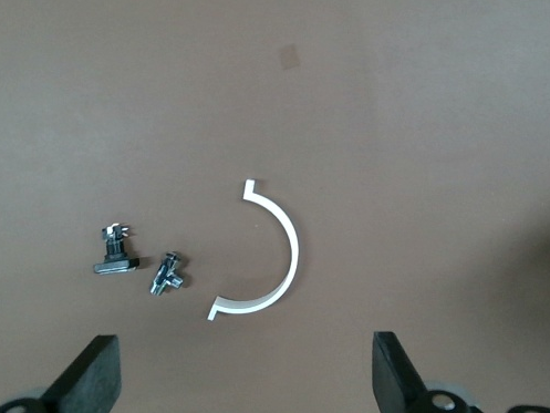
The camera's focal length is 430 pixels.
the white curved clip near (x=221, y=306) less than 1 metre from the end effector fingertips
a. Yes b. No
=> a
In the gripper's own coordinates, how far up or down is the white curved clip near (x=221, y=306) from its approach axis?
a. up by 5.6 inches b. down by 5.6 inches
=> b
